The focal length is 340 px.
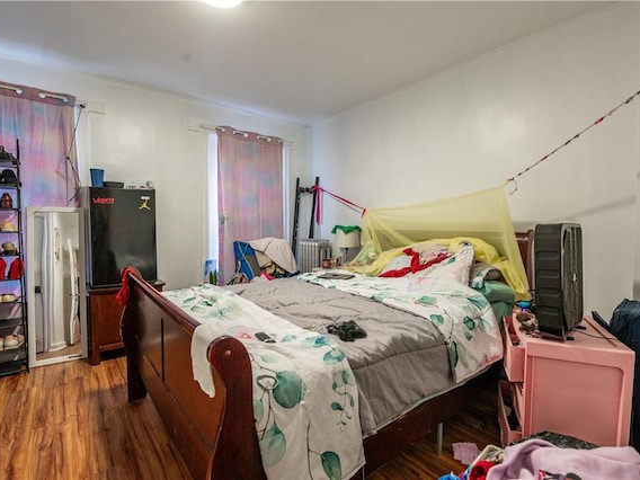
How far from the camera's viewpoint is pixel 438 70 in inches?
123

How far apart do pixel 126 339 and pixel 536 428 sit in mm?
2387

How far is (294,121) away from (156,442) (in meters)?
3.97

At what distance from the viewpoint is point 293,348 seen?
1348 millimetres

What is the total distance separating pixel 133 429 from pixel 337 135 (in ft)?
12.2

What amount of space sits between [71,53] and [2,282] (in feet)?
6.50

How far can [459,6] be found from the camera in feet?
7.10

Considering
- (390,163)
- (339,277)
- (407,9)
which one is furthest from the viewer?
(390,163)

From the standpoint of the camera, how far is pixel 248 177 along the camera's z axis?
14.0 ft

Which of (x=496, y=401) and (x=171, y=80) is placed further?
(x=171, y=80)

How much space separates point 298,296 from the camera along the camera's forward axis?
2333 mm

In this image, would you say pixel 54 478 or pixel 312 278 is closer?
pixel 54 478

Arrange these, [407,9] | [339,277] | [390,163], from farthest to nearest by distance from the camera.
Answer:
[390,163] → [339,277] → [407,9]

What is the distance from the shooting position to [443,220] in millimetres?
2857

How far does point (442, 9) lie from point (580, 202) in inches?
64.7

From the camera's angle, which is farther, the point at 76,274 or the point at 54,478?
the point at 76,274

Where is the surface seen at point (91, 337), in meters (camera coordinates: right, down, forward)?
(-1.96, 0.84, 3.00)

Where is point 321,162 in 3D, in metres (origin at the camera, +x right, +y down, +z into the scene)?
(0.03, -1.08, 4.74)

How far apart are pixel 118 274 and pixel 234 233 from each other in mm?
1349

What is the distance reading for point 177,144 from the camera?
3816 millimetres

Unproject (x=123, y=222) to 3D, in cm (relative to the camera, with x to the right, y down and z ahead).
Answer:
(-180, -16, 317)

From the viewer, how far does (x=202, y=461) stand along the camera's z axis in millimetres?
1226

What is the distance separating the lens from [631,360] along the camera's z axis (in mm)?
1198
